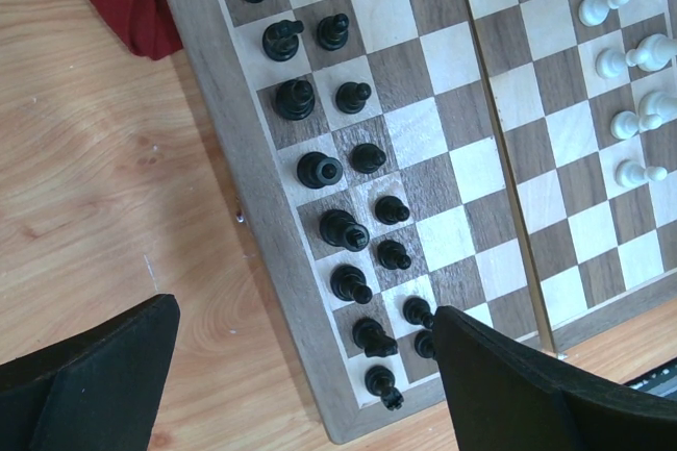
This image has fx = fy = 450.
[INFO] the board seen at <452, 172> left or right of hand: Right
[INFO] the chessboard seen at <483, 119> lateral side: Right
[INFO] side shift to align with the white pawn seen at <630, 174>: Right by 19 cm
